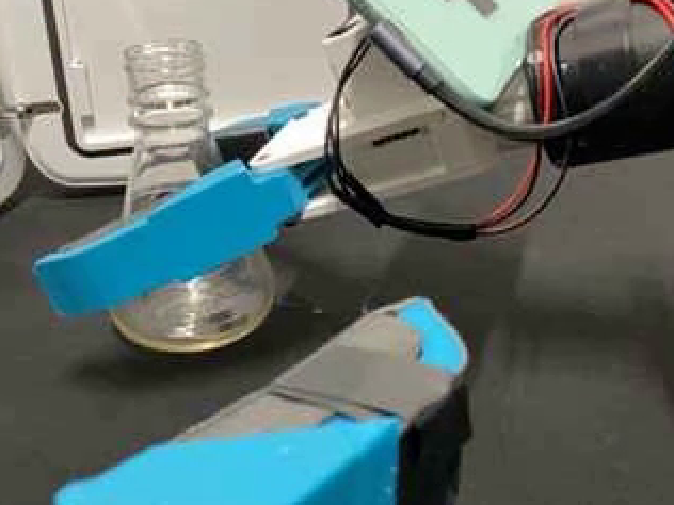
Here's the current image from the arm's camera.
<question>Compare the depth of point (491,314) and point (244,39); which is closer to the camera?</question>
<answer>point (491,314)</answer>
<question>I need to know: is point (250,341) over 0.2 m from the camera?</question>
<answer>Yes.</answer>
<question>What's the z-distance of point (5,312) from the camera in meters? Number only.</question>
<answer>0.475</answer>
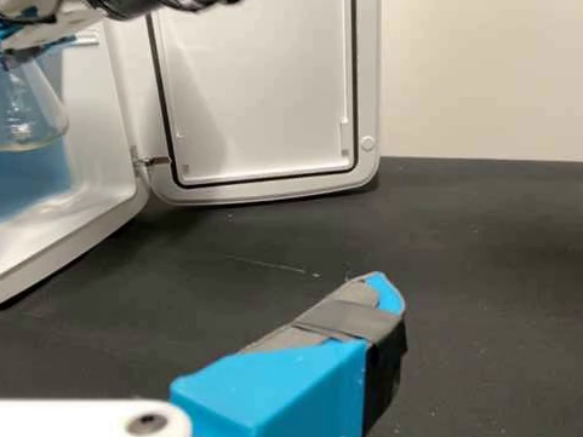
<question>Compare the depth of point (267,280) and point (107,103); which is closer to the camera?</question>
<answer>point (267,280)</answer>
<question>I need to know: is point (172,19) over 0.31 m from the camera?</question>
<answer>Yes.</answer>
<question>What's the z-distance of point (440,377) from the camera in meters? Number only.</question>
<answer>0.333</answer>
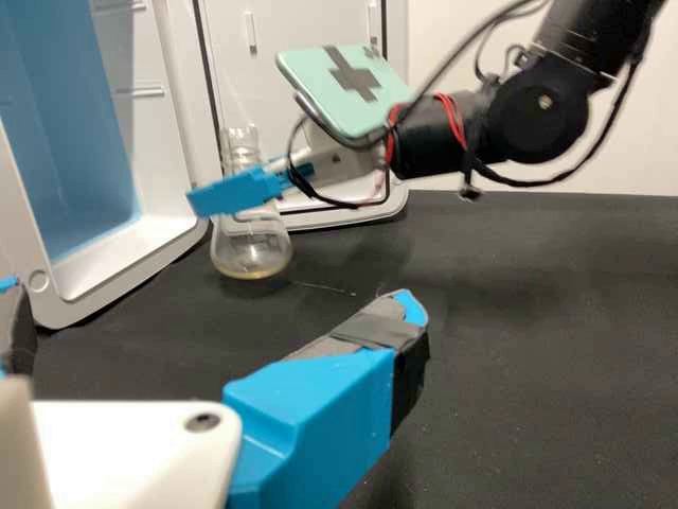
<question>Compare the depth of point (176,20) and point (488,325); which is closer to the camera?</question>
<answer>point (488,325)</answer>
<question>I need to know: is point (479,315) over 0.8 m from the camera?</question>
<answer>No.</answer>
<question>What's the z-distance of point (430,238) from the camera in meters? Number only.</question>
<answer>0.583</answer>
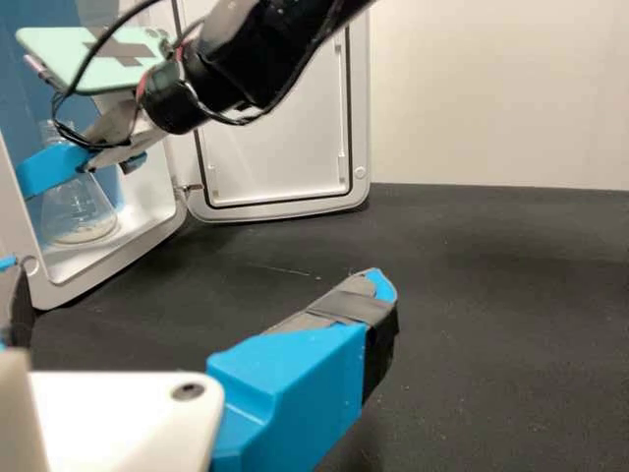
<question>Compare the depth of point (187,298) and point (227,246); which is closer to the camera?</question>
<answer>point (187,298)</answer>
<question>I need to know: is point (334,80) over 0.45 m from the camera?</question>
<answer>Yes.</answer>
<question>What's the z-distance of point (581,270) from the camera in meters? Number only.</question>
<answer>0.458</answer>
